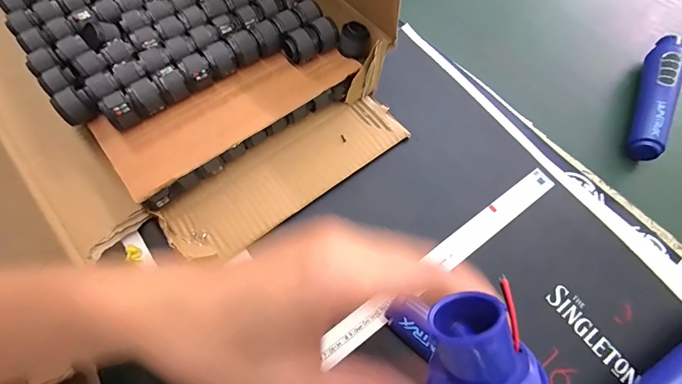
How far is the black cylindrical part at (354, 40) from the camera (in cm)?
37.2
